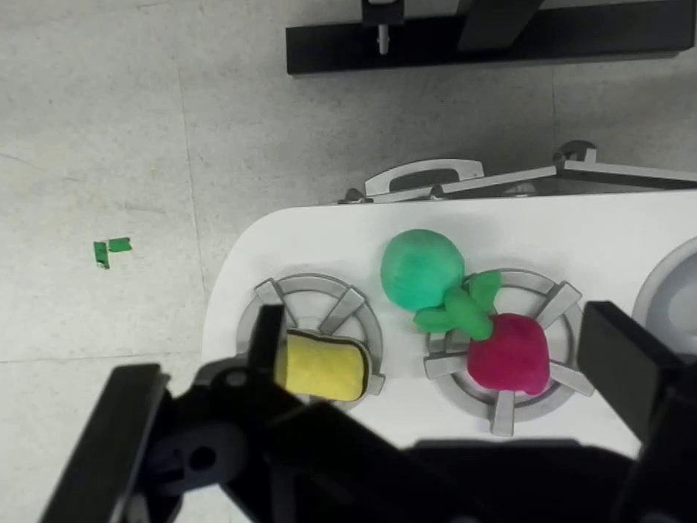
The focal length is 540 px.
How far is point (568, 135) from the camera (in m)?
0.912
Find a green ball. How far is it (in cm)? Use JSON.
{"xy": [422, 261], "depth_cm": 43.5}
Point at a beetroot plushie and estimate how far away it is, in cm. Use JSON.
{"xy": [507, 359], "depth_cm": 42.7}
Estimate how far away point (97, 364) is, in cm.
107.0
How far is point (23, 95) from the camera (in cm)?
101.7
